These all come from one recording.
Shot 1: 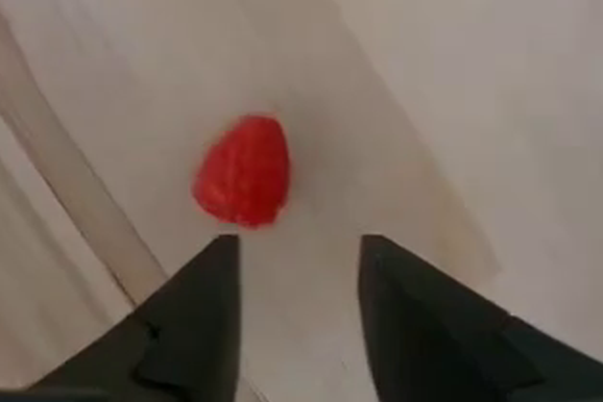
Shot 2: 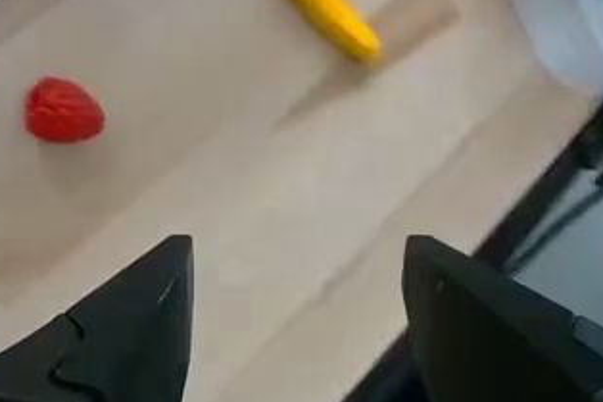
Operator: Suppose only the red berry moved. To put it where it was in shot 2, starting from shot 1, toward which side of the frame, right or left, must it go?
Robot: left
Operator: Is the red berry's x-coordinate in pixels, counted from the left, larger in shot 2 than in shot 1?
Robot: no
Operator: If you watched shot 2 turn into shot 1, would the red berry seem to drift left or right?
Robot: right
